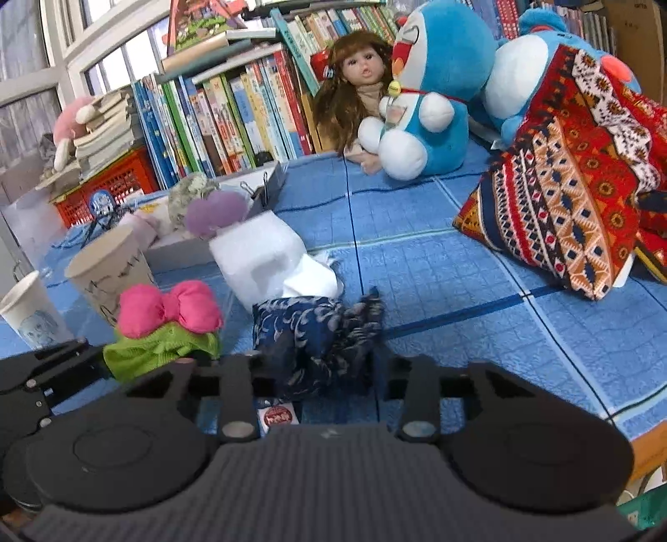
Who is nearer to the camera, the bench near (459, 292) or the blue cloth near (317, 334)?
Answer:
The blue cloth
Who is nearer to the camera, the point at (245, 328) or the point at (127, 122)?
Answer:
The point at (245, 328)
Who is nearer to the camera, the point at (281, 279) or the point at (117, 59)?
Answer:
The point at (281, 279)
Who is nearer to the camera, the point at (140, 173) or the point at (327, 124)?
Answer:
The point at (327, 124)
